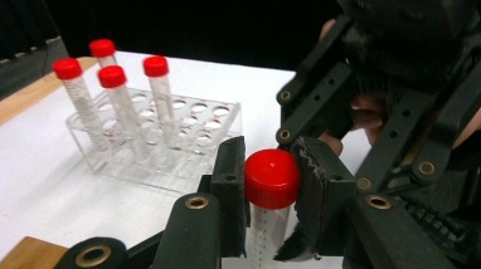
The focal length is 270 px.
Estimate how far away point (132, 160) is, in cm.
28.7
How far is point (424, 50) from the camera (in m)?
0.113
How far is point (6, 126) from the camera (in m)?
0.376
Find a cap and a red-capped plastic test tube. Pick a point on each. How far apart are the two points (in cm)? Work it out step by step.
Cap: pixel (272, 172), depth ≈ 8.5 cm
Red-capped plastic test tube: pixel (112, 78), depth ≈ 21.7 cm
Offset in the image plane ≈ 13.1 cm
Depth offset = 21.7 - 8.5 = 13.2 cm
Straight-line distance = √(offset in the image plane² + depth offset²) = √(13.1² + 13.2²) = 18.6 cm
